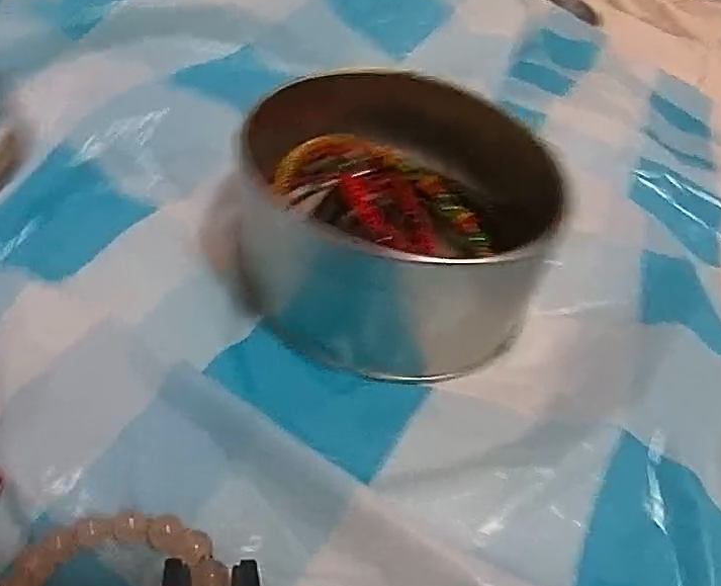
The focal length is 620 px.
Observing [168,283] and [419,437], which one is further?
[168,283]

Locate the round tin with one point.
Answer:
(396, 237)

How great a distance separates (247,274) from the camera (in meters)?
0.193

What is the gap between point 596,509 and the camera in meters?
0.146

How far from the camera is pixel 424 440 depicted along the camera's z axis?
159 mm

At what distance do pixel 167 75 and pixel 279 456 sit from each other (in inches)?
7.11

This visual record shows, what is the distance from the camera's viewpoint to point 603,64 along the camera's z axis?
474mm

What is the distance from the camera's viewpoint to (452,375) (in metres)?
0.181

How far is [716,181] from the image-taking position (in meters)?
0.325

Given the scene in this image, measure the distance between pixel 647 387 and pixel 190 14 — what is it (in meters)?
0.242

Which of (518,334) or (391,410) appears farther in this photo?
(518,334)

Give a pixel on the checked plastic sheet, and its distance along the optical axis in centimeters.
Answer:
[662,561], 13.9 centimeters

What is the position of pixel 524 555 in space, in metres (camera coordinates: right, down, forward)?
(0.041, 0.058, 0.134)

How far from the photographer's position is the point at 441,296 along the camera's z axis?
0.160 meters

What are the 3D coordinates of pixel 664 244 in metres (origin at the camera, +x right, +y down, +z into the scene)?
(0.130, -0.026, 0.243)

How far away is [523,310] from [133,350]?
0.378 feet

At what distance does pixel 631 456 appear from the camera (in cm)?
15.5

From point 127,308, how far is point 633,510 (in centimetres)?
15.3

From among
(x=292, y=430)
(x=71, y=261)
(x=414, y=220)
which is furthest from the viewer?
(x=414, y=220)

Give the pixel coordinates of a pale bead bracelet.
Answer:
(106, 550)
